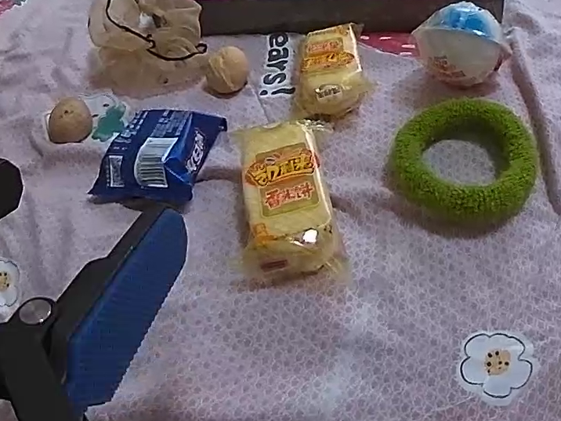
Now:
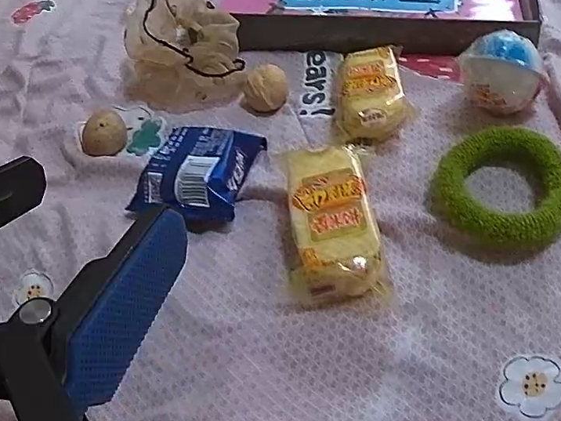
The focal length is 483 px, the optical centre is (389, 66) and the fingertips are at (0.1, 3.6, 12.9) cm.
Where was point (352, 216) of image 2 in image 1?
[304, 190]
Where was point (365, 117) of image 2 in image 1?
[321, 92]
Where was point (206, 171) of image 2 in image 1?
[164, 151]
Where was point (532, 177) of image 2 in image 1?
[493, 149]
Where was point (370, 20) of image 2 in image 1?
[333, 0]
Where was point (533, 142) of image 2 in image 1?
[492, 113]
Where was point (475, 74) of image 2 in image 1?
[432, 46]
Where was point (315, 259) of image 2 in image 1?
[266, 233]
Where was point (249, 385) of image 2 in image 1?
[202, 364]
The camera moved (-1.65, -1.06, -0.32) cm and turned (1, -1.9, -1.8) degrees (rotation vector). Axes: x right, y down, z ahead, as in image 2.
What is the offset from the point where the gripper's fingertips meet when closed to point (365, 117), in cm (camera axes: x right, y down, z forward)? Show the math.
Match in image 1: (321, 92)
Lens distortion: small
Corrected for the turn = (321, 92) rotated by (-1, 1.9, 1.8) degrees = (336, 98)
Disparity in x = 336 - 365 = -29 px
Pixels from centre = 336 - 389 = -53 px
Depth = (focal length * move right - pixels from centre * move ahead) / disparity = (483 * (-1.65) - (-53) * (-0.32)) / (-29) = (-796.95 - 16.96) / (-29) = -813.91 / (-29) = 28.1 cm
Right of the camera = (x - centre x) * depth / focal length = (365 - 389) * 28.1 / 483 = -1.4 cm
Down from the camera = (y - centre y) * depth / focal length = (117 - 66) * 28.1 / 483 = 3.0 cm
From the fingertips = (right, down, depth) - fingertips = (-1.4, 3.0, 28.1) - (0.1, 3.6, 12.9) = (-1.5, -0.6, 15.2) cm
Between the fingers? no
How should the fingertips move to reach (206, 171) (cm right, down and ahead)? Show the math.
Match in image 1: (164, 151)
Lens distortion: too large to triangulate
Depth by eye ≈ 25.5 cm
Right of the camera ≈ -10.4 cm
Down from the camera ≈ 6.0 cm
From the fingertips = (right, down, depth) - fingertips = (-10.4, 6.0, 25.5) - (0.1, 3.6, 12.9) = (-10.5, 2.4, 12.6) cm
Between the fingers? no
